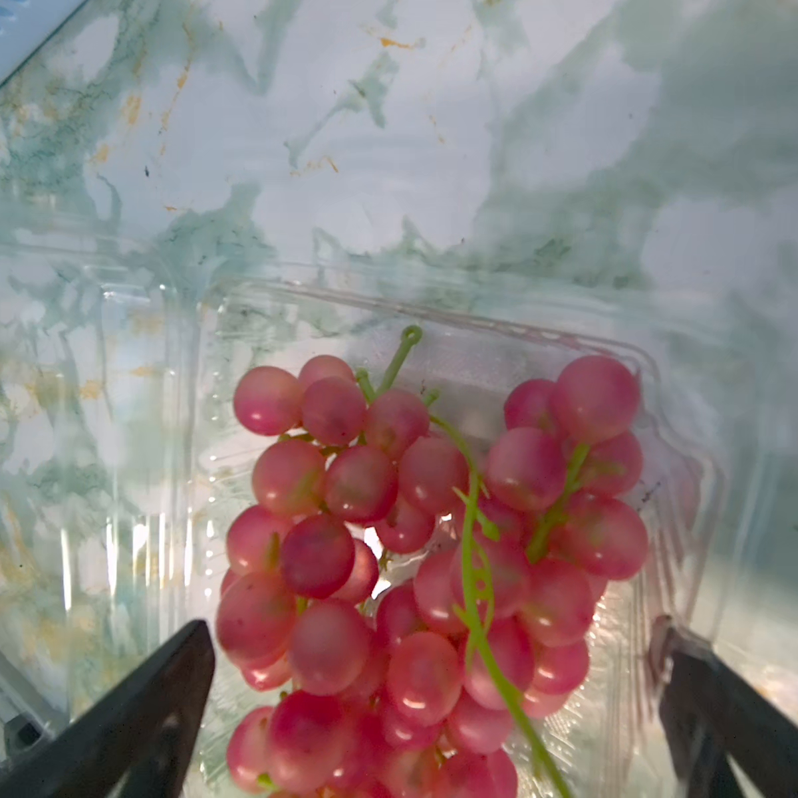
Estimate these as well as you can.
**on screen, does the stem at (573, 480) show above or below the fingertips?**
above

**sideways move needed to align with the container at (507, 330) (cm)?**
right by 2.6 cm

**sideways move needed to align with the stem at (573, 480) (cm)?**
right by 3.5 cm

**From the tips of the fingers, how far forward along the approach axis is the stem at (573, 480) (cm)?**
approx. 2.0 cm

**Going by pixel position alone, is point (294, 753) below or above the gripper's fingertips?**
below

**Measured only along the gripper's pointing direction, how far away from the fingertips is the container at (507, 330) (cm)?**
approx. 6.6 cm

